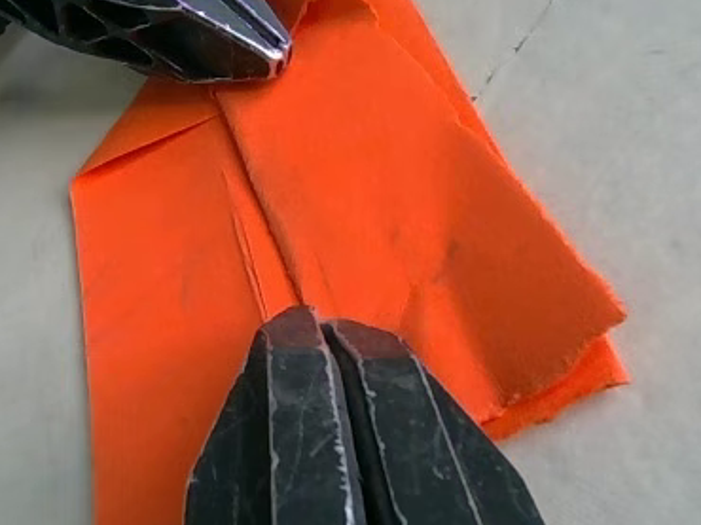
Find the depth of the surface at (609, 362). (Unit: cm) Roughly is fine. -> The distance from the camera to the surface at (609, 362) is 10 cm.
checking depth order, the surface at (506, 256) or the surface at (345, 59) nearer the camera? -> Comparing the surface at (506, 256) with the surface at (345, 59), the nearer to the camera is the surface at (506, 256).
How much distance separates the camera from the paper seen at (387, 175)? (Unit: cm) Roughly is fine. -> From the viewpoint of this photo, the paper seen at (387, 175) is 12 cm away.
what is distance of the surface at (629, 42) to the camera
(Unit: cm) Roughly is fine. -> The surface at (629, 42) has a depth from the camera of 12 cm.
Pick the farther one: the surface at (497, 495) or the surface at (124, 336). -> Between the surface at (497, 495) and the surface at (124, 336), the greater distance from the camera belongs to the surface at (124, 336).
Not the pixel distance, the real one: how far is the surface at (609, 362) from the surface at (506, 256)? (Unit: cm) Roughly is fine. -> As the crow flies, the surface at (609, 362) to the surface at (506, 256) is 2 cm.
